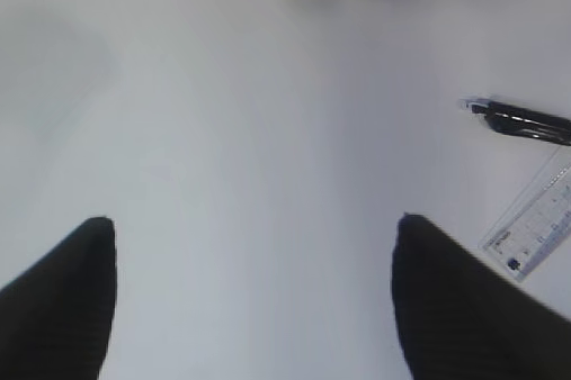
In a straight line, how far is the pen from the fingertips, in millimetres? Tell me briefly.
The gap from the gripper tips to the pen is around 236 mm.
